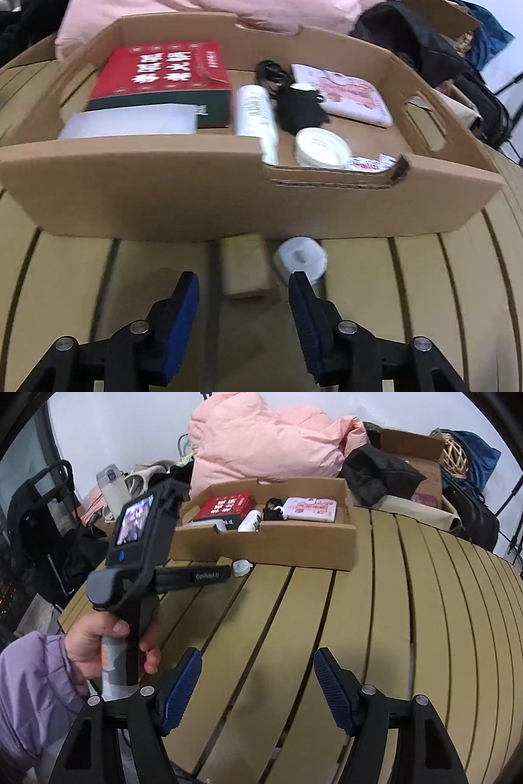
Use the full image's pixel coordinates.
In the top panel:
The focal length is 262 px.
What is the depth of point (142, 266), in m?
0.128
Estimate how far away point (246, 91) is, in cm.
18.5
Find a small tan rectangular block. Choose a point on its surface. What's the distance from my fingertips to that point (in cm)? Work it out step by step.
Where the fingertips would meet: pixel (241, 278), depth ≈ 13.1 cm
Small tan rectangular block: pixel (244, 266), depth ≈ 12.7 cm
Forward = object depth - fingertip depth = 12.7 - 13.1 = -0.4 cm
Right of the fingertips ≈ 0.2 cm
Down from the fingertips ≈ -0.7 cm
Straight-line distance = √(forward² + right² + down²) = √((-0.4)² + 0.2² + (-0.7)²) = 0.8 cm
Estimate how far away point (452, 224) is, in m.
0.158
